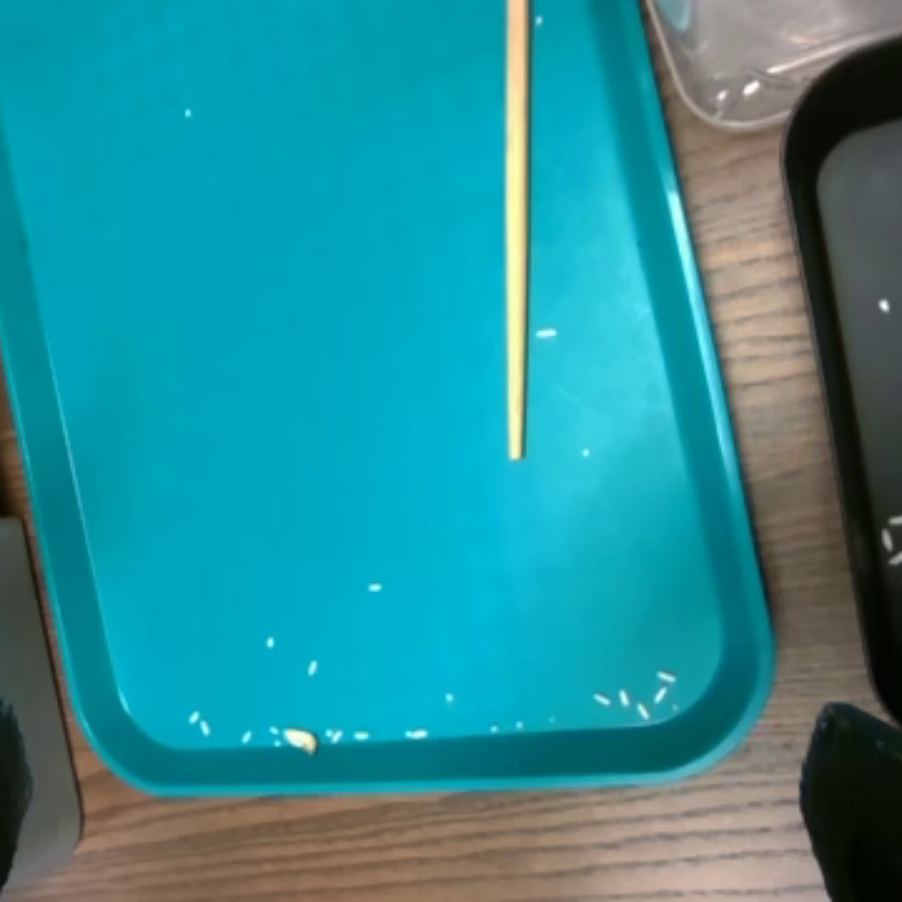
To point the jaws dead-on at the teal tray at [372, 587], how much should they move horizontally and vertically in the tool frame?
17 mm left and 111 mm down
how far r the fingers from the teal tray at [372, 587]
roughly 225 mm
